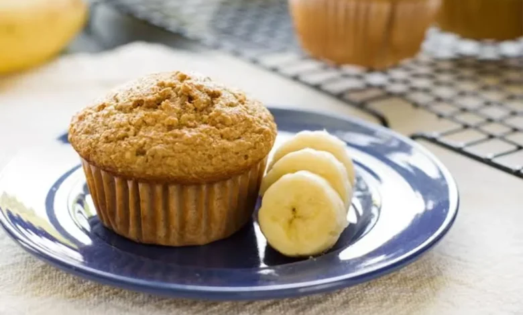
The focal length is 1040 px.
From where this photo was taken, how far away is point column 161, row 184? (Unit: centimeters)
It's about 36.6cm away.
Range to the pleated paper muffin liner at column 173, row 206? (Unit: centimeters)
Roughly 37.0cm.
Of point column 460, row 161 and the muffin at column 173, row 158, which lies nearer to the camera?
Looks like the muffin at column 173, row 158.
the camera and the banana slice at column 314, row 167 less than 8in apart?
nope
